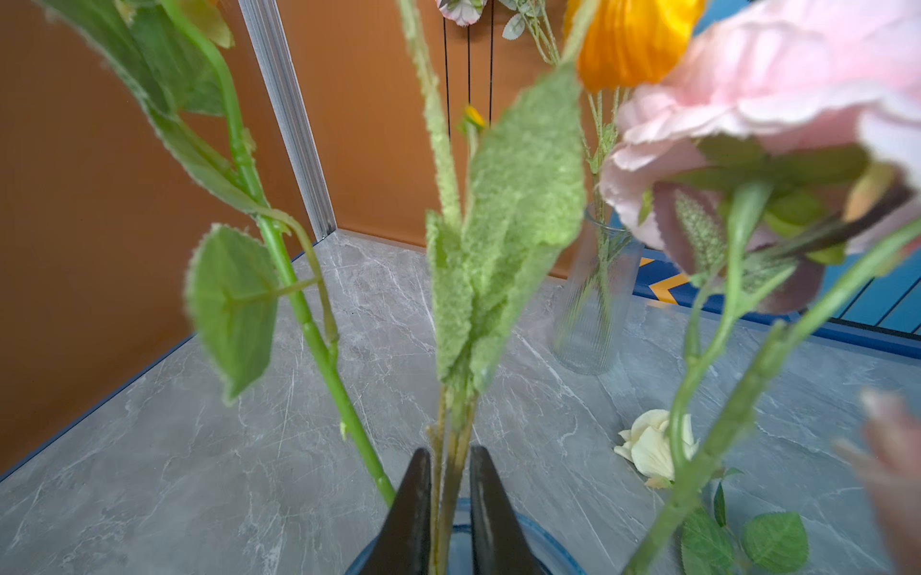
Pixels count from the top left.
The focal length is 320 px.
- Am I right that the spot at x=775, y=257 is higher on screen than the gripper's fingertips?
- Yes.
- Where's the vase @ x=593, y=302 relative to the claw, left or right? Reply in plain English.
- Easy: right.
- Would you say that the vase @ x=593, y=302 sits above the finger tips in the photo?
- Yes.
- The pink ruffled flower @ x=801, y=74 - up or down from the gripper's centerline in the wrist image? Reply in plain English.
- Up.
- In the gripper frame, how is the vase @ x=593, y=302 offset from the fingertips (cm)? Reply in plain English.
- The fingertips will meet the vase @ x=593, y=302 after a gripper-frame move of 17.6 cm to the right, 11.2 cm down and 27.0 cm forward.
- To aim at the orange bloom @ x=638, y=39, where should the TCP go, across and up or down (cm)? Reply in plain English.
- Move 4.5 cm to the right and 10.0 cm up.
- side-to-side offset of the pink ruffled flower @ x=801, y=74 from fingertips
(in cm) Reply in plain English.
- It's 6.9 cm to the right.
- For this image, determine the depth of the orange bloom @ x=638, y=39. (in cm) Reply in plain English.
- Looks like 7.5 cm.
